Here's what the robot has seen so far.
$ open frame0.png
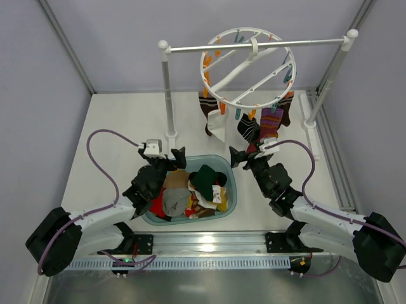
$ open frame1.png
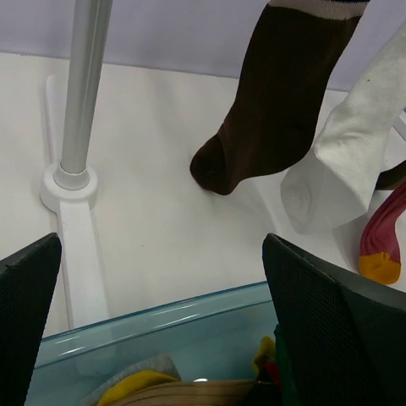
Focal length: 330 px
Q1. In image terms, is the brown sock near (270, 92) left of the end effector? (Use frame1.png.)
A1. No.

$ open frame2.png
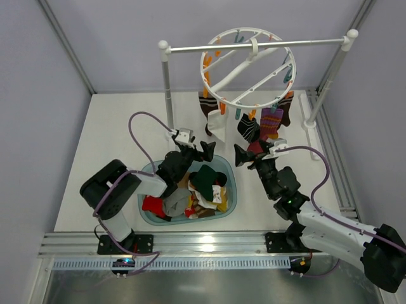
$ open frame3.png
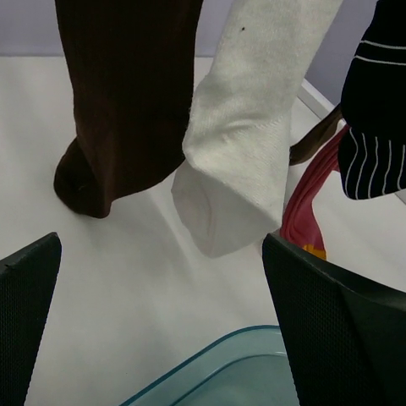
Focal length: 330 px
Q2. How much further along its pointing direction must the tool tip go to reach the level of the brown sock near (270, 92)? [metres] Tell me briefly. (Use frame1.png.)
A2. 0.173 metres.

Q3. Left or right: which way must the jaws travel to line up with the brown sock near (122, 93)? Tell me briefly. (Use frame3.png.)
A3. Easy: left.

